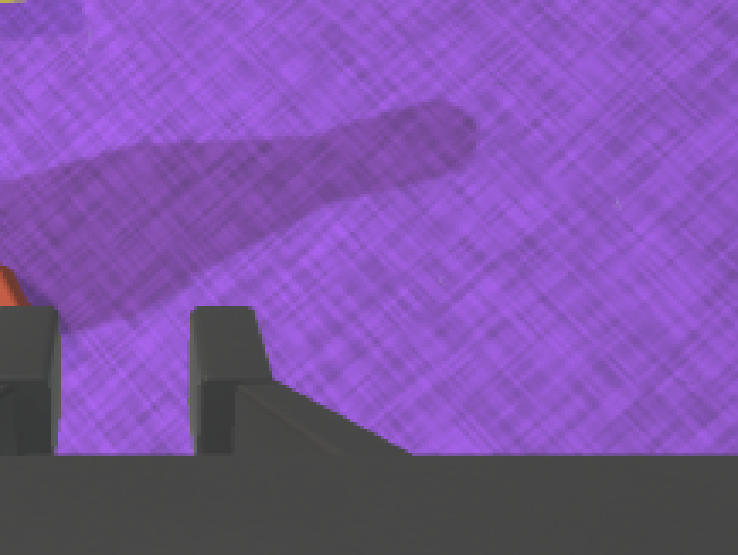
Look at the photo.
The point at (338, 338) appears at a camera distance of 0.422 m.
Comparing how far the point at (392, 141) and the point at (96, 549) are from the camera, the farther is the point at (392, 141).
The depth of the point at (90, 335) is 0.412 m.
